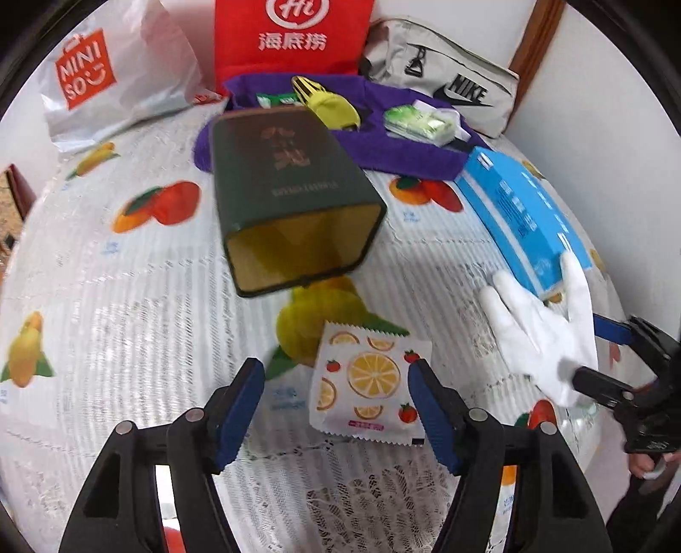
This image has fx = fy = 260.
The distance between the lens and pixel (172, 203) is 171 millimeters.
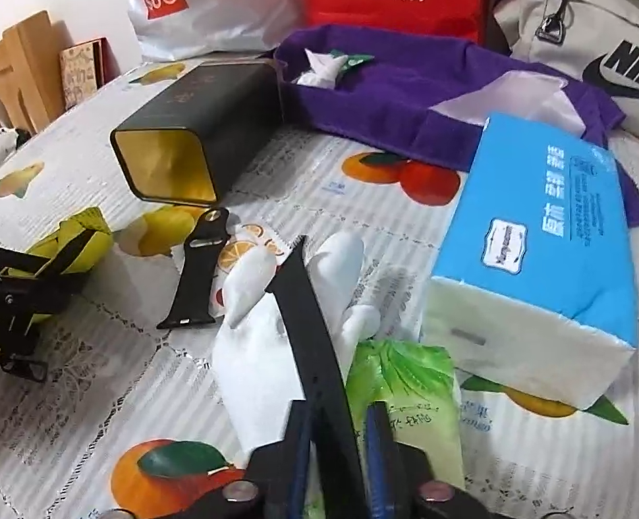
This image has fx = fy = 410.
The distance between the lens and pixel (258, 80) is 278 millimeters.
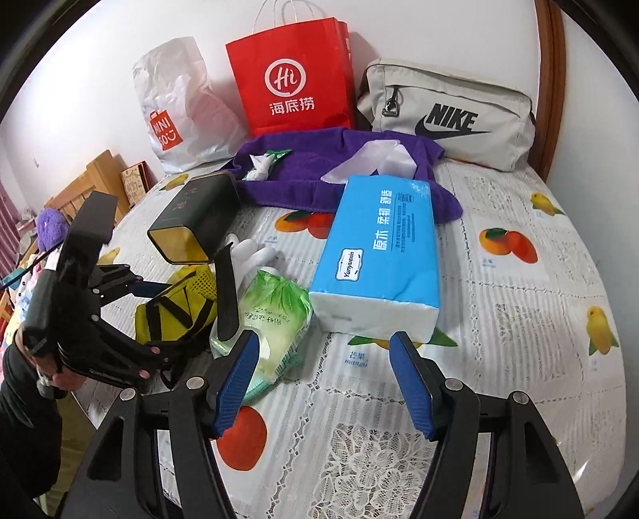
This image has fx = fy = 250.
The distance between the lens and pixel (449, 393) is 67 millimeters.
